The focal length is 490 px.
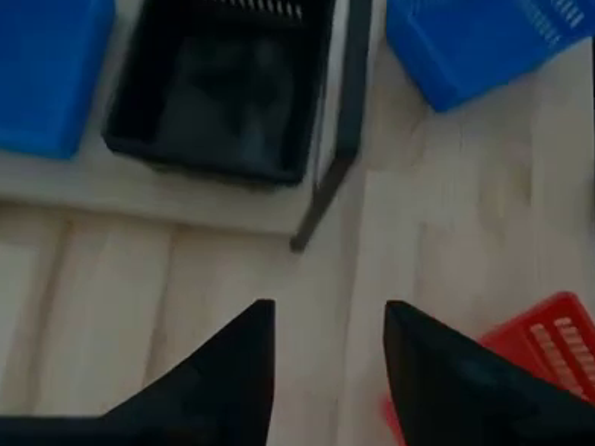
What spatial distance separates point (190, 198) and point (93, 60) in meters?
0.10

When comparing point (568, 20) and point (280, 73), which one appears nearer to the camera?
point (280, 73)

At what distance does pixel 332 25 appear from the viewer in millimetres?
301

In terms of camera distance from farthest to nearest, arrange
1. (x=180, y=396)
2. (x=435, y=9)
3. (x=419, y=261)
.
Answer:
1. (x=435, y=9)
2. (x=419, y=261)
3. (x=180, y=396)

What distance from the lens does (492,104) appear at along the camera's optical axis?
1.410 ft

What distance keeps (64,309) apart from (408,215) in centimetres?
26.3

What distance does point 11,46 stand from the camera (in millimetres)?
338

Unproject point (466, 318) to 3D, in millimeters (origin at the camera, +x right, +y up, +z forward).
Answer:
(127, -72, 370)

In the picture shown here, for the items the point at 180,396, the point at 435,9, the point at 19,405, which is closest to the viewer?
the point at 180,396

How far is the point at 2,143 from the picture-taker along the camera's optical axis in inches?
11.03

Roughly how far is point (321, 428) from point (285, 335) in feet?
0.22

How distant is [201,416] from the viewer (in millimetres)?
59

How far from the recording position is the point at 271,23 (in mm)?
361

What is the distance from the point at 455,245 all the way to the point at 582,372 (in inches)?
4.82

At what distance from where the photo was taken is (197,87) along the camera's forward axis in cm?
34.3

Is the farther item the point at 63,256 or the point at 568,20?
the point at 568,20

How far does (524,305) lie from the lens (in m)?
0.38

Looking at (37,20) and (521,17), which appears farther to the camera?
(521,17)

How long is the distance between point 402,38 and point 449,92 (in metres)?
0.06

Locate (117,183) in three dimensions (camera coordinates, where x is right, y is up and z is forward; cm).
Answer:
(-11.8, 2.6, 32.4)

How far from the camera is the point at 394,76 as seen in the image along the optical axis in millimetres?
425

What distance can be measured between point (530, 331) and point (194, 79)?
0.990 ft

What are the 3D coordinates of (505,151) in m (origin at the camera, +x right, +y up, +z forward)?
(0.175, 0.060, 0.418)
